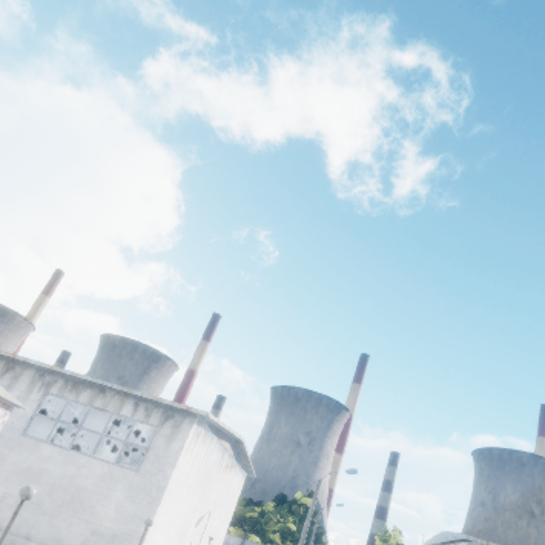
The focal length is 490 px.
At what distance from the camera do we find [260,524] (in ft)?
168

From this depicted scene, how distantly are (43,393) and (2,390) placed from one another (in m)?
12.5

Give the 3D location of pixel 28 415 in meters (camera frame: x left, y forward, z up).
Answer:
(10.69, 22.52, -6.57)

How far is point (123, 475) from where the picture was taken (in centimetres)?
2066

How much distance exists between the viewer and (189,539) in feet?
82.4

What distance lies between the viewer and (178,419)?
71.3ft

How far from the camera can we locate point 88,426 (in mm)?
38571

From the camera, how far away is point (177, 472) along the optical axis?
20983 mm

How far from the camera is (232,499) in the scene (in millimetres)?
32828

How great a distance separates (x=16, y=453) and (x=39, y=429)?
738 inches

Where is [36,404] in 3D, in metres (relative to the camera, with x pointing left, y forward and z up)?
(10.46, 22.77, -6.15)

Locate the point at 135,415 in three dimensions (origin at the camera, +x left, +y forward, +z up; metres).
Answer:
(5.95, 22.03, -6.54)

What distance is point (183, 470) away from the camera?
2170 centimetres

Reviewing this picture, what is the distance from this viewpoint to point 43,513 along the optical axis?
20.2 metres

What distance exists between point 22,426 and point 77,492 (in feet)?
13.5
